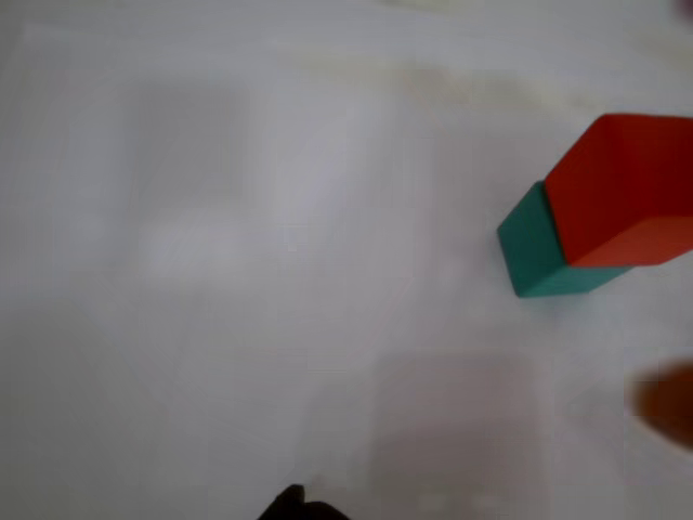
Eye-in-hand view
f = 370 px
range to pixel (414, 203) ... 0.153m
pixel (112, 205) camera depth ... 0.148m
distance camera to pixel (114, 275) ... 0.140m
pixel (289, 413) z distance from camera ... 0.127m
